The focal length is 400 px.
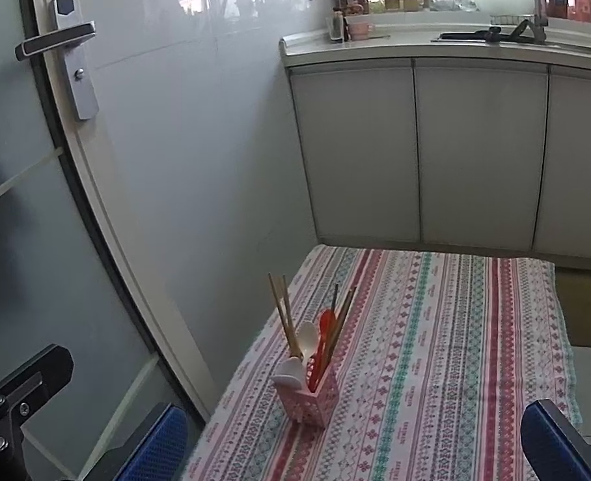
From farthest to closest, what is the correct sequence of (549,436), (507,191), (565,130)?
1. (507,191)
2. (565,130)
3. (549,436)

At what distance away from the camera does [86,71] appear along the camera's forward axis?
1.497 feet

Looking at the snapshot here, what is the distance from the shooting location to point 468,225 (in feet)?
4.24

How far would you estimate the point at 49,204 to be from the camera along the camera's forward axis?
45.5cm

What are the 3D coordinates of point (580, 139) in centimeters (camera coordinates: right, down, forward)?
(84.3, -34.1, 97.1)

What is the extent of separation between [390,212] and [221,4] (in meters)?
0.90

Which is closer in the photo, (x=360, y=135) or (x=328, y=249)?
(x=328, y=249)

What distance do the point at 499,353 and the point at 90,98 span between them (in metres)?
0.78

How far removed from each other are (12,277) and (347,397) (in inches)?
21.74

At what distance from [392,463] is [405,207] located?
98.6 centimetres

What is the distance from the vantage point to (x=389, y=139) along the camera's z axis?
1.25m

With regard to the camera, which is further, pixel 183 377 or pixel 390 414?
pixel 183 377

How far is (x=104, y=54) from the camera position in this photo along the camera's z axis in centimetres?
62.2

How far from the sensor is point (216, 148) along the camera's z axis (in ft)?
3.18

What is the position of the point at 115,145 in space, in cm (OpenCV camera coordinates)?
(-33.9, -18.3, 68.6)

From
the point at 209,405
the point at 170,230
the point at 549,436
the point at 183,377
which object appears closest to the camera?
the point at 549,436

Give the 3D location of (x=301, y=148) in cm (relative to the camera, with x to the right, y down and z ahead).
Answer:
(1.6, -32.4, 140.1)

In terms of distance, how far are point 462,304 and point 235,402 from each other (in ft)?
1.63

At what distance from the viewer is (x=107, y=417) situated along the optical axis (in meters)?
0.53

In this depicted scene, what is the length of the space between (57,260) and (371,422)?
532mm

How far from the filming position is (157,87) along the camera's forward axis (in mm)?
763

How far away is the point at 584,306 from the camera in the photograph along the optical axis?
3.508ft

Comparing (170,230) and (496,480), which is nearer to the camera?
(496,480)
